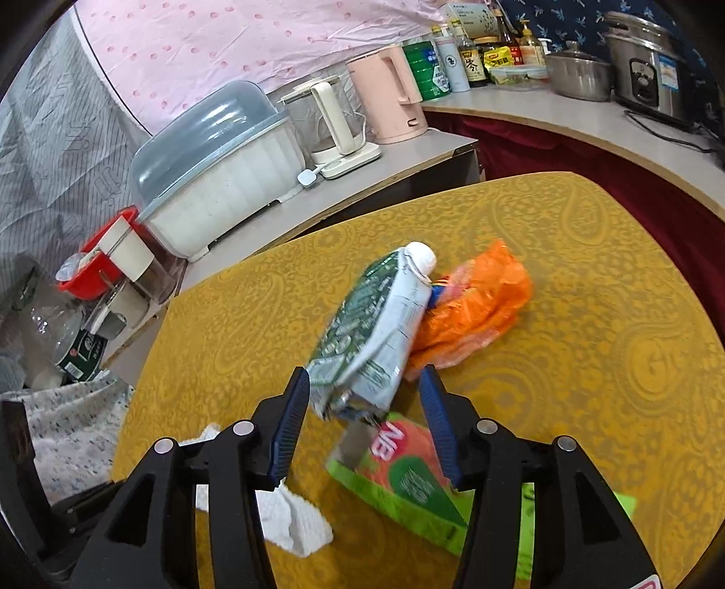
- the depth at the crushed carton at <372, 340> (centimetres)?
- 15.1 cm
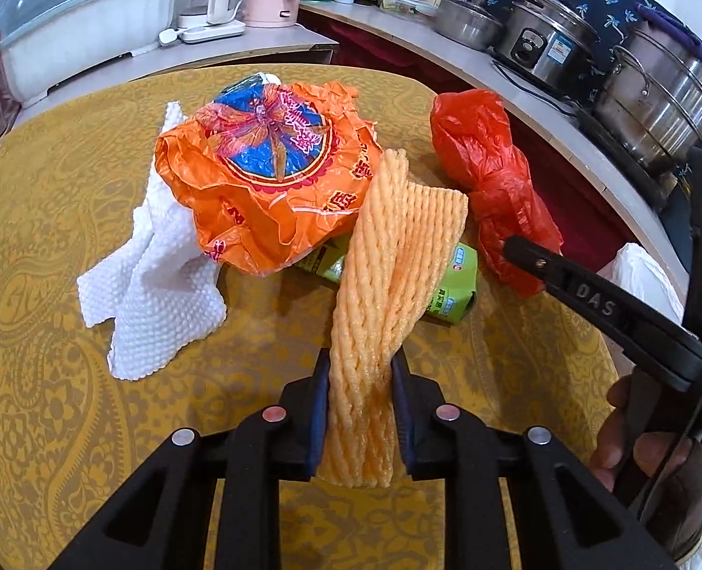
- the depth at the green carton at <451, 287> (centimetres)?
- 15.8 cm
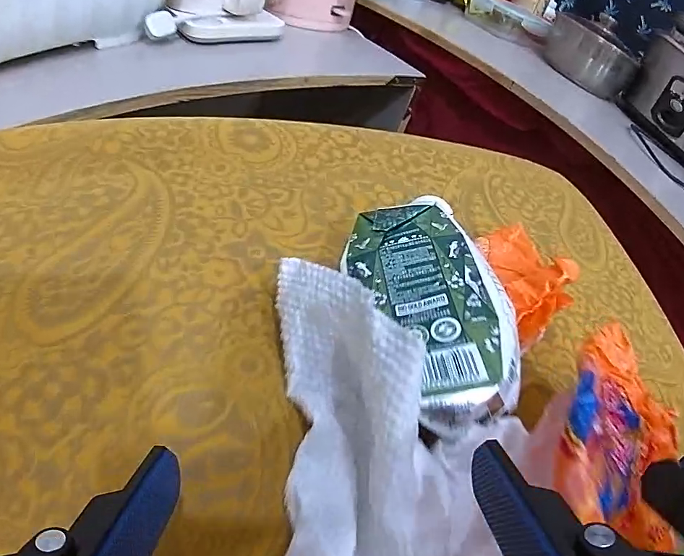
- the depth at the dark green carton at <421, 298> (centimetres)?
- 18.6 cm
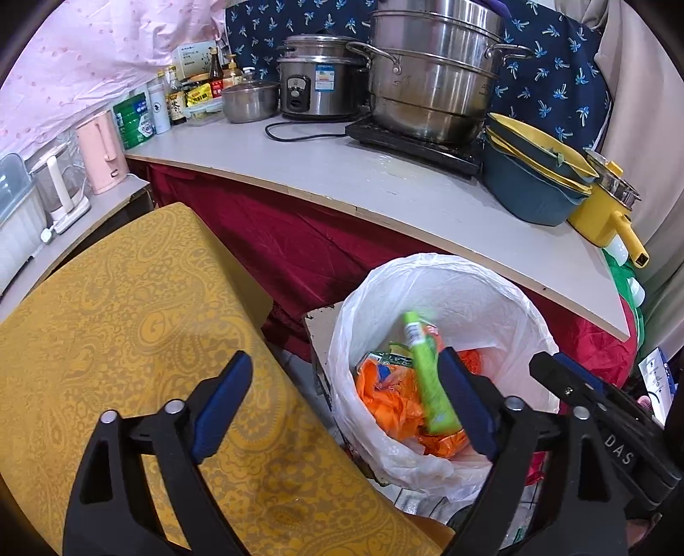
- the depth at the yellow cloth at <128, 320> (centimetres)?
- 23.3 cm
